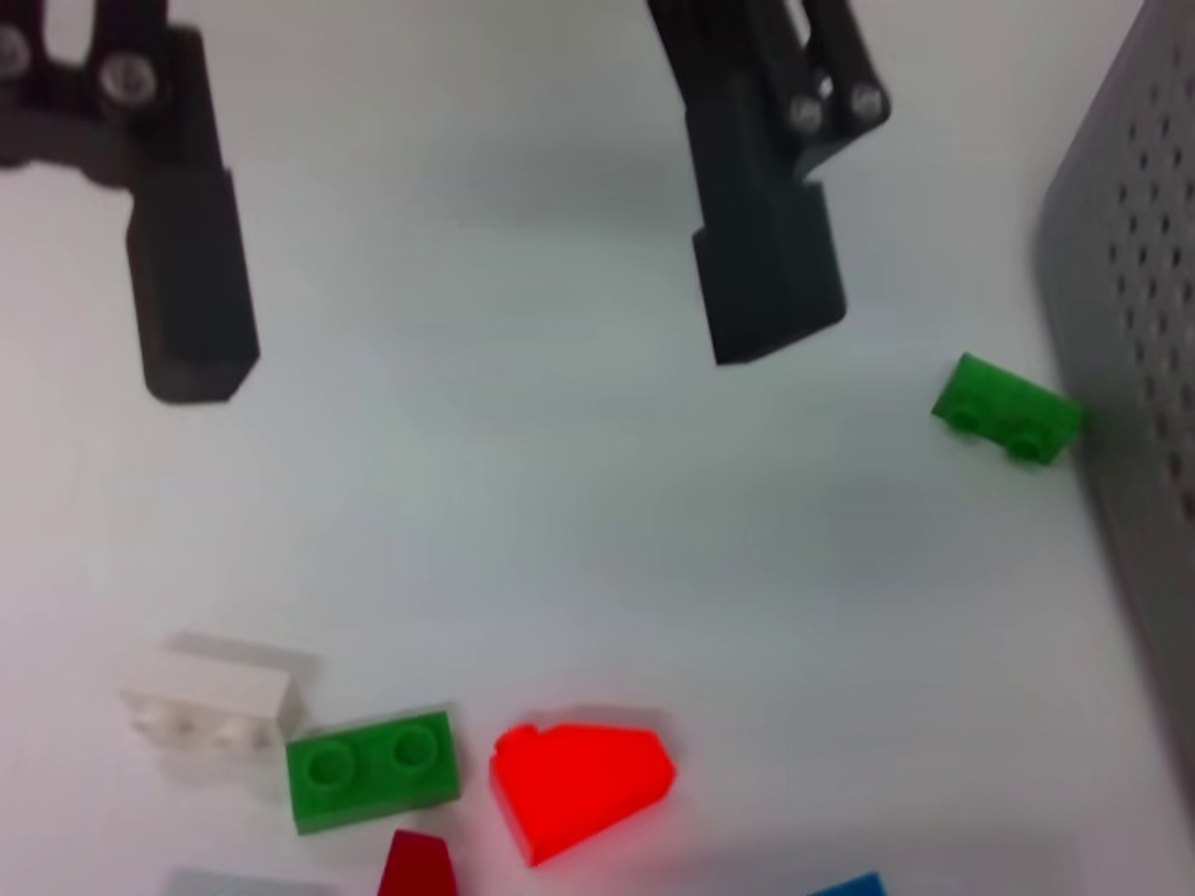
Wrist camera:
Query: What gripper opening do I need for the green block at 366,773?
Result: ~1.7 cm.
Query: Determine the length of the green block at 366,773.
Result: ~3.0 cm.
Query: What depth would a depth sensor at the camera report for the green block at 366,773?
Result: ~21.4 cm.
